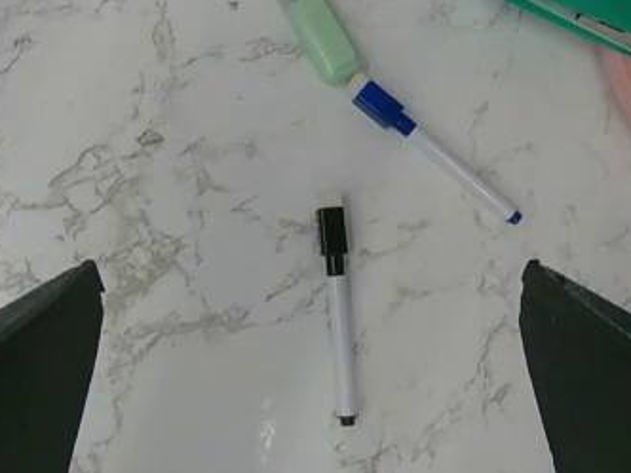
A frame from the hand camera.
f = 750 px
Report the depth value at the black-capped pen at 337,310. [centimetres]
37 centimetres
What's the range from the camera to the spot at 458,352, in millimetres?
376 millimetres
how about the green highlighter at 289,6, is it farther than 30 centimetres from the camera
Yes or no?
yes
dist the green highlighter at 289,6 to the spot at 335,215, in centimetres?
11 centimetres
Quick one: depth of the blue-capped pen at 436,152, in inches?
15 inches
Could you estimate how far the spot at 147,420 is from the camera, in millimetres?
356 millimetres
